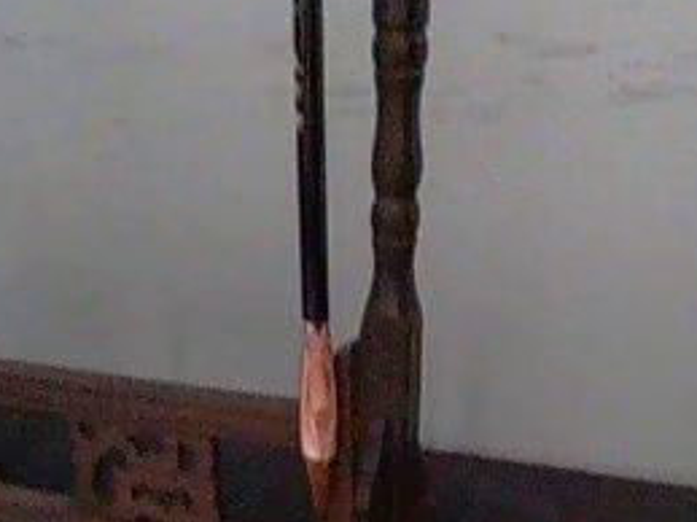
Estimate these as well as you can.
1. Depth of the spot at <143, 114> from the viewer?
Looks like 489 mm.
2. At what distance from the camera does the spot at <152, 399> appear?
I'd estimate 311 mm.
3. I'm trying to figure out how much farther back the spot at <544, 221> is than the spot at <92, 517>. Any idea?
108 mm farther.
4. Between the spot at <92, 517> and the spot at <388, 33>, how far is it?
~180 mm
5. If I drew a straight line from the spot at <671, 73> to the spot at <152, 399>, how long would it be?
It's about 232 mm.
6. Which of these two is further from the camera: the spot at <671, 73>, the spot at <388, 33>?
I'd go with the spot at <671, 73>.
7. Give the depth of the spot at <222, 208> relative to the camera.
490 mm from the camera.
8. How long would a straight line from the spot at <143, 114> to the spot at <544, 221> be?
~187 mm
